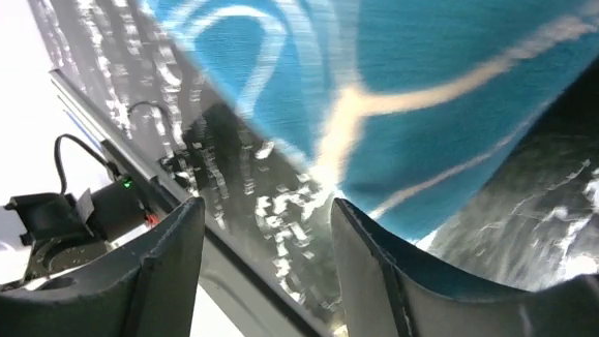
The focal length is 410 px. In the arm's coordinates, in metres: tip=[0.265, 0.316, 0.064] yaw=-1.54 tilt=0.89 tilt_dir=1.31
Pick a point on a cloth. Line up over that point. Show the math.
Cloth: at (393, 39)
Spot straight below the gripper: (319, 174)
Gap right in the image: about 0.023 m
Gap up in the image: about 0.062 m
Image right, in the arm's axes = (cos(yaw), sin(yaw)) = (cos(-1.54), sin(-1.54)) = (0.031, -1.000)
Image up, in the arm's axes = (-sin(yaw), cos(yaw)) = (1.000, 0.031)
Move = gap right * image right + gap up * image up = 0.023 * (0.031, -1.000) + 0.062 * (1.000, 0.031) = (0.063, -0.021) m
Target = tip + move = (0.265, 0.316) + (0.063, -0.021) = (0.328, 0.295) m
Distance to move = sqrt(0.063^2 + (-0.021)^2) = 0.066 m
Lined up to begin with (within 0.02 m)? 0.066 >= 0.02, so no
